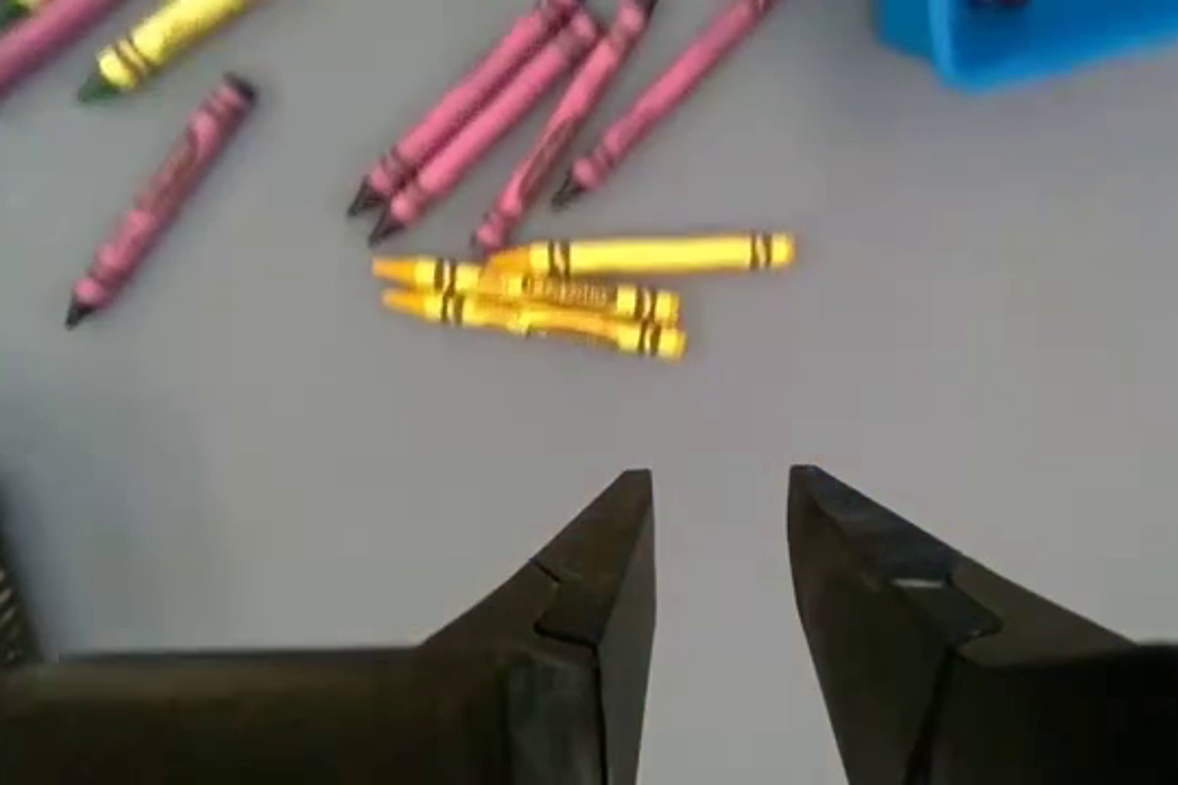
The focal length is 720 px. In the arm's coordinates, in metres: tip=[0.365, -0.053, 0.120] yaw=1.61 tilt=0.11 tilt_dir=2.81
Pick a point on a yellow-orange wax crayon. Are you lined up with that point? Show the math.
Yellow-orange wax crayon: at (640, 304)
Where the gripper would land: (667, 350)
Error right in the picture ≈ -0.008 m
Error up in the picture ≈ 0.015 m
Picture right, in the arm's axes = (cos(yaw), sin(yaw)) = (cos(1.61), sin(1.61)) = (-0.039, 0.999)
Picture up, in the arm's axes = (-sin(yaw), cos(yaw)) = (-0.999, -0.039)
Move = error right × picture right + error up × picture up = -0.008 × (-0.039, 0.999) + 0.015 × (-0.999, -0.039) = (-0.015, -0.009) m
Target = tip + move = (0.365, -0.053) + (-0.015, -0.009) = (0.350, -0.062) m
Length of the move = √((-0.015)² + (-0.009)²) = 0.017 m
Lined up (within 0.02 m)? 0.017 < 0.02, so yes
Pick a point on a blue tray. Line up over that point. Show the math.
Blue tray: at (980, 64)
Where the gripper would land: (667, 350)
Error right in the picture ≈ 0.068 m
Error up in the picture ≈ 0.076 m
Picture right, in the arm's axes = (cos(yaw), sin(yaw)) = (cos(1.61), sin(1.61)) = (-0.039, 0.999)
Picture up, in the arm's axes = (-sin(yaw), cos(yaw)) = (-0.999, -0.039)
Move = error right × picture right + error up × picture up = 0.068 × (-0.039, 0.999) + 0.076 × (-0.999, -0.039) = (-0.079, 0.065) m
Target = tip + move = (0.365, -0.053) + (-0.079, 0.065) = (0.286, 0.012) m
Length of the move = √((-0.079)² + 0.065²) = 0.102 m
Lined up before moving (within 0.02 m)? 0.102 ≥ 0.02, so no
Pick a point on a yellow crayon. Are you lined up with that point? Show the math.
Yellow crayon: at (533, 319)
Where the gripper would land: (667, 350)
Error right in the picture ≈ -0.042 m
Error up in the picture ≈ 0.011 m
Picture right, in the arm's axes = (cos(yaw), sin(yaw)) = (cos(1.61), sin(1.61)) = (-0.039, 0.999)
Picture up, in the arm's axes = (-sin(yaw), cos(yaw)) = (-0.999, -0.039)
Move = error right × picture right + error up × picture up = -0.042 × (-0.039, 0.999) + 0.011 × (-0.999, -0.039) = (-0.009, -0.042) m
Target = tip + move = (0.365, -0.053) + (-0.009, -0.042) = (0.356, -0.095) m
Length of the move = √((-0.009)² + (-0.042)²) = 0.043 m
Lined up (within 0.02 m)? 0.043 ≥ 0.02, so no
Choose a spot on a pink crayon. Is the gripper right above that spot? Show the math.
Pink crayon: at (219, 118)
Where the gripper would land: (667, 350)
Error right in the picture ≈ -0.125 m
Error up in the picture ≈ 0.068 m
Picture right, in the arm's axes = (cos(yaw), sin(yaw)) = (cos(1.61), sin(1.61)) = (-0.039, 0.999)
Picture up, in the arm's axes = (-sin(yaw), cos(yaw)) = (-0.999, -0.039)
Move = error right × picture right + error up × picture up = -0.125 × (-0.039, 0.999) + 0.068 × (-0.999, -0.039) = (-0.063, -0.128) m
Target = tip + move = (0.365, -0.053) + (-0.063, -0.128) = (0.302, -0.181) m
Length of the move = √((-0.063)² + (-0.128)²) = 0.143 m
Lined up (within 0.02 m)? 0.143 ≥ 0.02, so no
